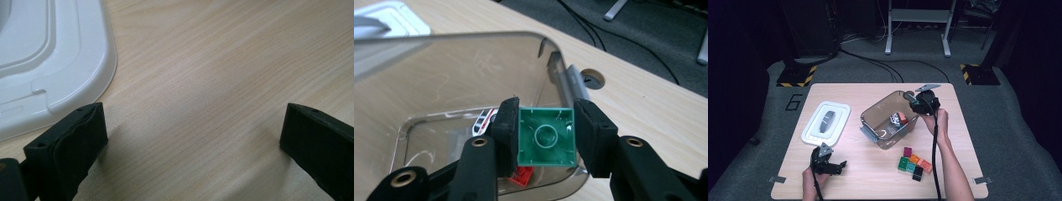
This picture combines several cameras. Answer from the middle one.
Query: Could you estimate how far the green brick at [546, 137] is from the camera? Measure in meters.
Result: It's roughly 0.101 m from the lens.
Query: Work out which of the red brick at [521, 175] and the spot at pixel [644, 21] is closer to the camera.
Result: Should be the red brick at [521, 175].
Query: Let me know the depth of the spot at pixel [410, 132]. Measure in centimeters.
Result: It's about 26.0 cm away.
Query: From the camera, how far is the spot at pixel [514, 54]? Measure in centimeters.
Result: I'd say 21.0 cm.
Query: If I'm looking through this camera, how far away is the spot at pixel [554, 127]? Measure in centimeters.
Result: Roughly 10.2 cm.
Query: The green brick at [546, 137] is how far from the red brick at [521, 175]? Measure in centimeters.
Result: Roughly 13.6 cm.
